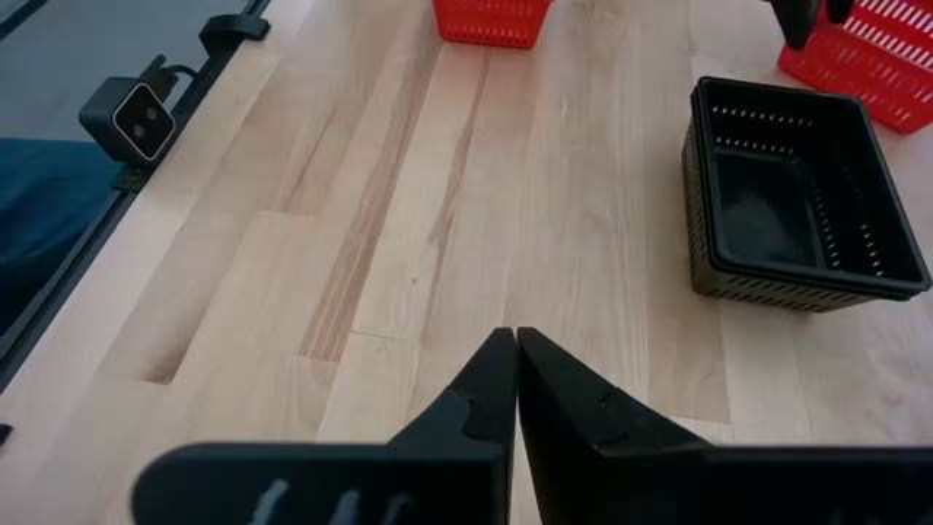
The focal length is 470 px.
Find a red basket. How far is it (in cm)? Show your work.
Pixel: (493, 22)
Opposite edges: (438, 24), (541, 24)
Apparent size = 541 - 438 = 103 px
Real size ~ 9.2 cm
Depth = focal length * real size / apparent size = 470 * 9.2 / 103 = 42.0 cm
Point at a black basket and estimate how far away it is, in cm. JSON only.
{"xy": [802, 235], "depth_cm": 33.1}
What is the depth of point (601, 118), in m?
0.394
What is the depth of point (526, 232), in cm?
33.3
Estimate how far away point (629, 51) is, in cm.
44.2
